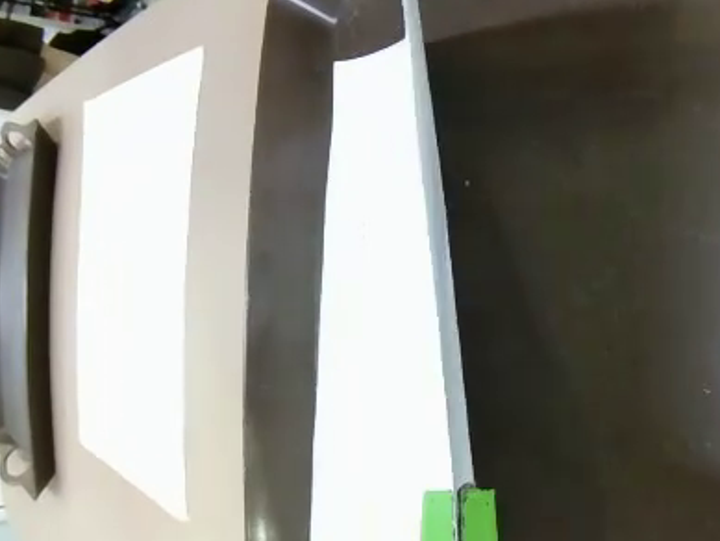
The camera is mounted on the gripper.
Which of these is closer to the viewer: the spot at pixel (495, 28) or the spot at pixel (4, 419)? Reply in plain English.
The spot at pixel (495, 28).
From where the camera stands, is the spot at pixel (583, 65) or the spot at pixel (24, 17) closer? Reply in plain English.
That would be the spot at pixel (583, 65).
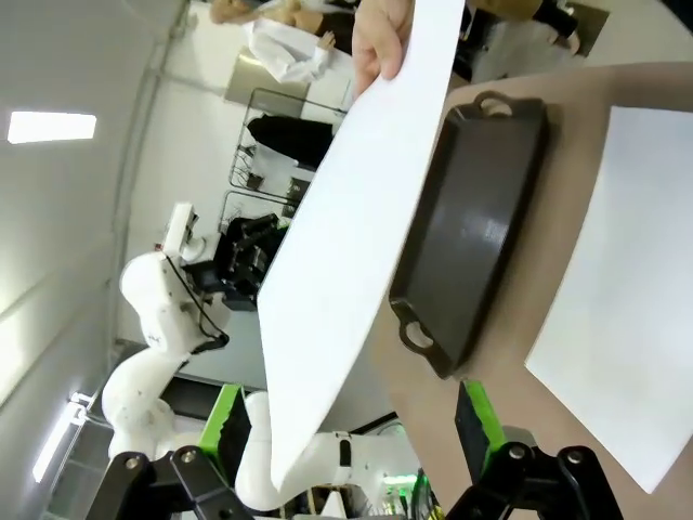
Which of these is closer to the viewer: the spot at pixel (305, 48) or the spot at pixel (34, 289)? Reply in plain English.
The spot at pixel (305, 48).
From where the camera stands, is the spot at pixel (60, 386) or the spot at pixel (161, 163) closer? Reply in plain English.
That would be the spot at pixel (60, 386).
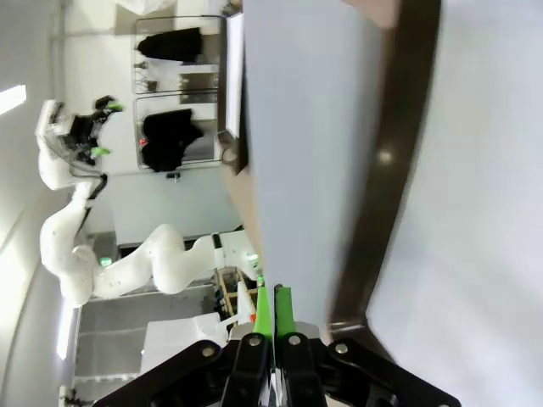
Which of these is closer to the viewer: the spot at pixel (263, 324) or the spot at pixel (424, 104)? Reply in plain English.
The spot at pixel (263, 324).
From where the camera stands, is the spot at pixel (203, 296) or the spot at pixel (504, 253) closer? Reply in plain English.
That would be the spot at pixel (504, 253).
